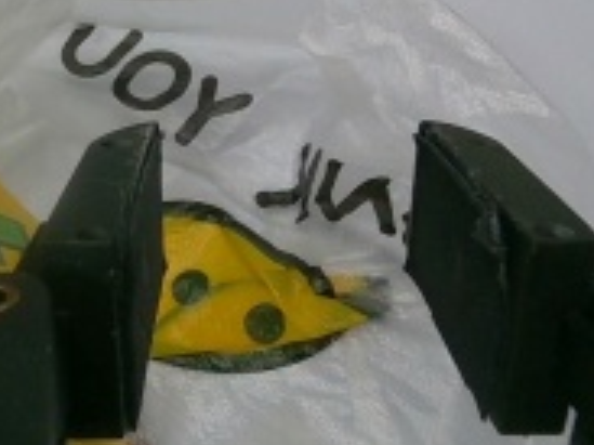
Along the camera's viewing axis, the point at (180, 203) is 0.23m out.
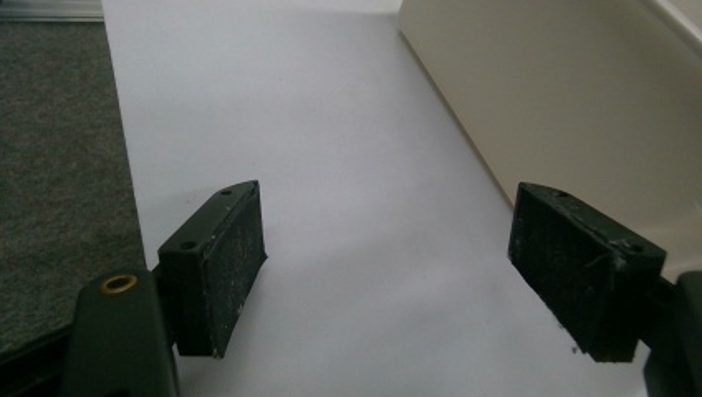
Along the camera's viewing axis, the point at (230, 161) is 0.12m out.
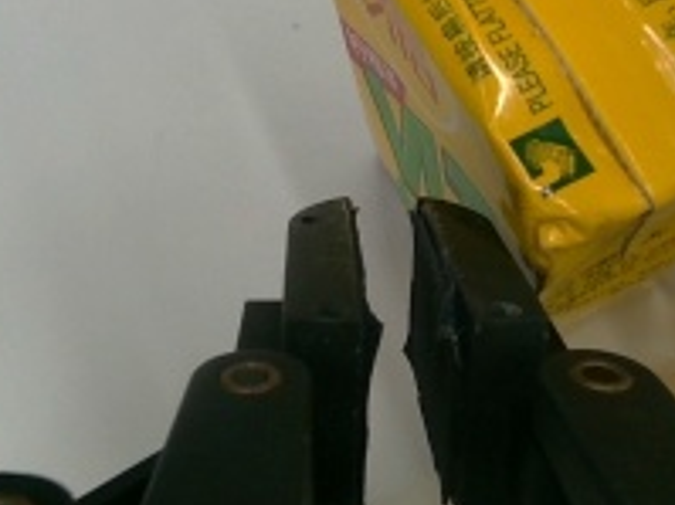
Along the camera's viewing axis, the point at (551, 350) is 0.07m out.
